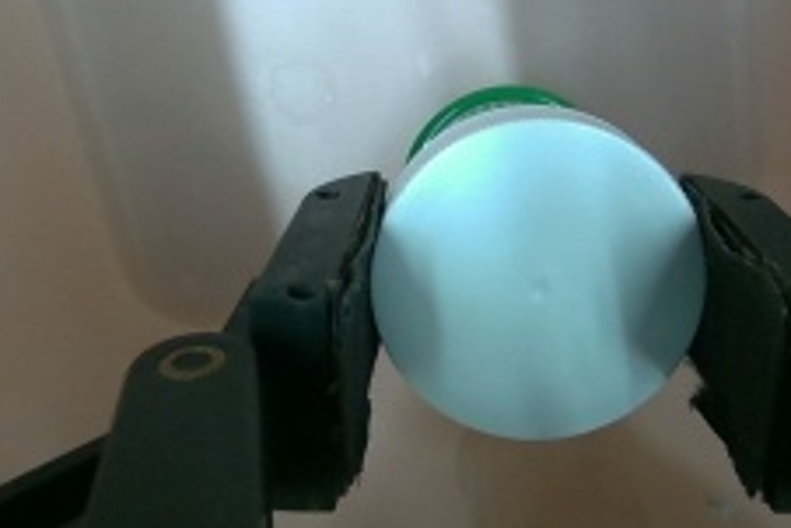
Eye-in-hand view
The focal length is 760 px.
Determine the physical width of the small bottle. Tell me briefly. Maybe 39 millimetres.
